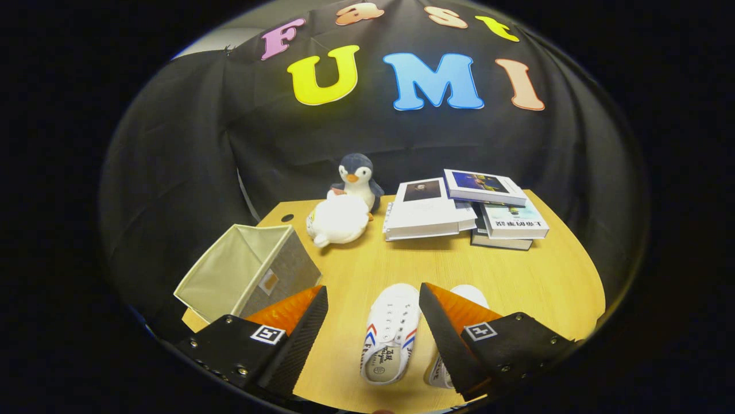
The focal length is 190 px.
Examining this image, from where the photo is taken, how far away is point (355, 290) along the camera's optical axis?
37.5 centimetres

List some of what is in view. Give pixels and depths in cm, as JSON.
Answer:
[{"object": "round-cornered wooden table", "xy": [517, 282], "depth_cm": 28.7}, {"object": "white plush toy", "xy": [337, 221], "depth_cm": 46.6}, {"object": "grey-and-beige fabric storage box", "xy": [247, 270], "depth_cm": 38.6}]

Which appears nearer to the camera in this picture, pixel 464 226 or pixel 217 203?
pixel 464 226

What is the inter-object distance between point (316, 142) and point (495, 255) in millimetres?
789

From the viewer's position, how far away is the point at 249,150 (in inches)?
30.69

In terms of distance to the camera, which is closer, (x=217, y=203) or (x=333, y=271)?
(x=333, y=271)

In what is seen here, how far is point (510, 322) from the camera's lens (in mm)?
61

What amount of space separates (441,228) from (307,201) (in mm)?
601

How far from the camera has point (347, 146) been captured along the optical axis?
72.3 cm

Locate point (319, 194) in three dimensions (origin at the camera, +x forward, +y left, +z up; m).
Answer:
(0.875, 0.254, 0.108)

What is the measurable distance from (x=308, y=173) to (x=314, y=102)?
0.371 m

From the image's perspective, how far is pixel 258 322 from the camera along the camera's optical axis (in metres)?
0.076

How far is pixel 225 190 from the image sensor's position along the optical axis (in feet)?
2.532

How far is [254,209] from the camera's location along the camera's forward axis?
3.320 feet

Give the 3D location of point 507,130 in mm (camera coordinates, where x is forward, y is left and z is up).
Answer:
(532, -534, 382)

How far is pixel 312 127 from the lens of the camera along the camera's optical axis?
2.252ft

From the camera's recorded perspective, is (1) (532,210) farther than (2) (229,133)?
No

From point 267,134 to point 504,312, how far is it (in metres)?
1.100
